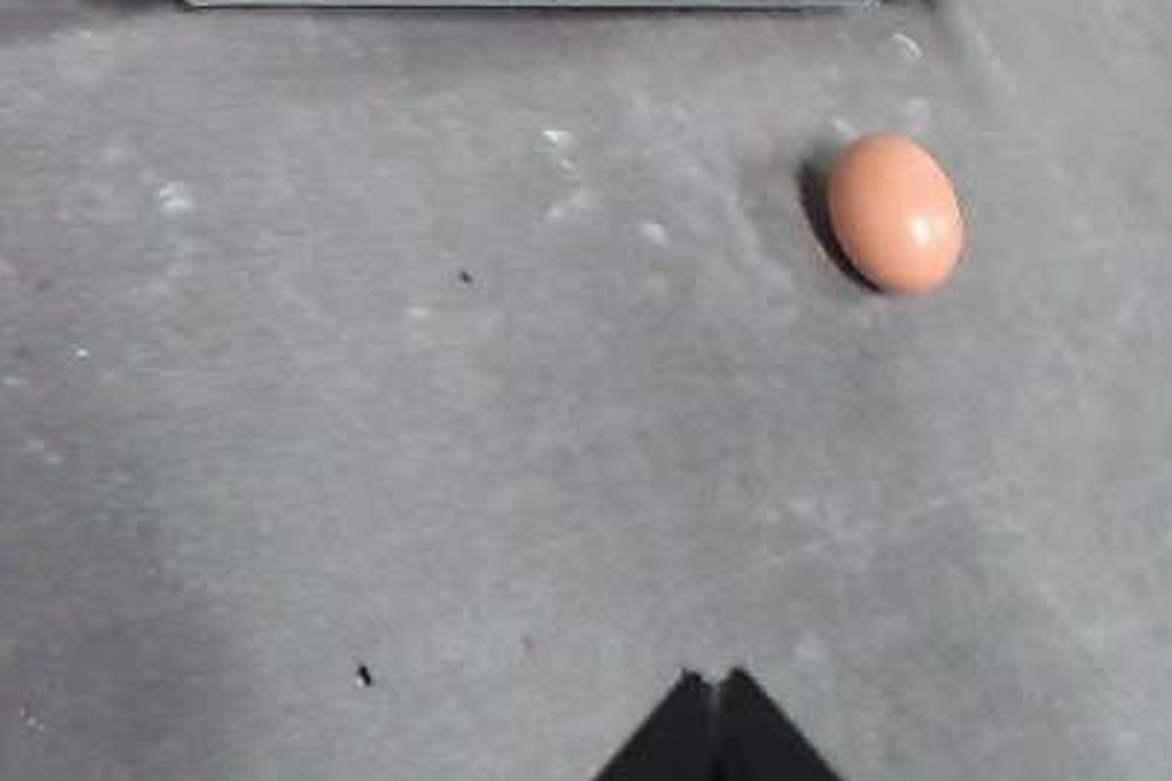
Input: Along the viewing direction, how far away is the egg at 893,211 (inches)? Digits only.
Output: 17.8
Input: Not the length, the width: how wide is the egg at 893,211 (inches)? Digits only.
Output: 1.8
